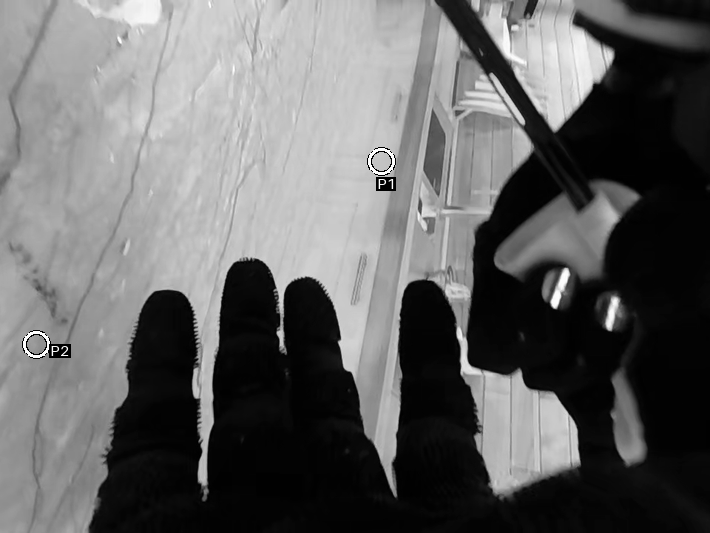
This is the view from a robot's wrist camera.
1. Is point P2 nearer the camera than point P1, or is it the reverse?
point P2
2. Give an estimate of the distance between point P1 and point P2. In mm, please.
570 mm
